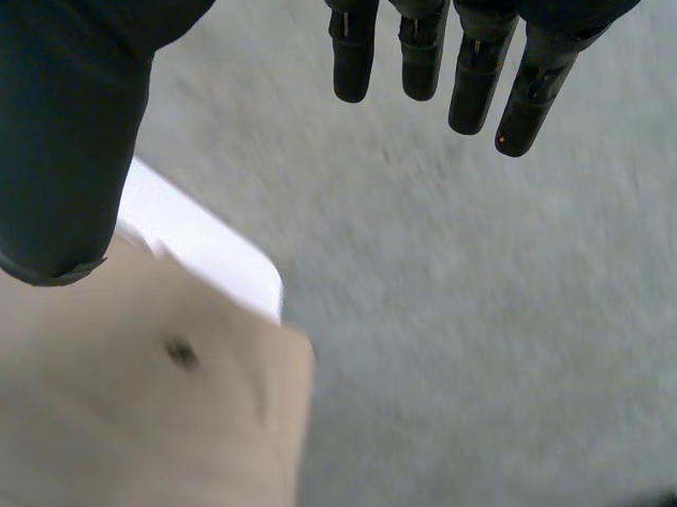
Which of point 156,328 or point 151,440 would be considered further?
point 156,328

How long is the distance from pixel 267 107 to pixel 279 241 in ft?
0.58

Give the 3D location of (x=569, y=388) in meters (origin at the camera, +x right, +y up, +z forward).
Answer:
(0.405, -0.238, 0.742)

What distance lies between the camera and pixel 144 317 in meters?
0.24

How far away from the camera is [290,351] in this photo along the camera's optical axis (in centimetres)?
32.9

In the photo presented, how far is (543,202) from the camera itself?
1.879ft

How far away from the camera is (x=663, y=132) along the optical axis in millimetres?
536

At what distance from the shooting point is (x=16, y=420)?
0.534 feet

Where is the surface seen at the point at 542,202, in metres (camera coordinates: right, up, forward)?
(0.277, 0.070, 0.573)

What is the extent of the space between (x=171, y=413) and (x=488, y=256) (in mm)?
505

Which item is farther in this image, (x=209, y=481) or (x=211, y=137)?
(x=211, y=137)

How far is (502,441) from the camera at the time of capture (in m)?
0.80

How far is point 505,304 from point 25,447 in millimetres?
619

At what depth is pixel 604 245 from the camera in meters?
0.61

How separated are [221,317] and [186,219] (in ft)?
0.80

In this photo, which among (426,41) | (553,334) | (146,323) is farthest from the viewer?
(553,334)

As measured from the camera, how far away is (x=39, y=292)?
0.21 metres

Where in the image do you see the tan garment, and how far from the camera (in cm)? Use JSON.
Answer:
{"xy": [127, 426], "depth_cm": 18.9}
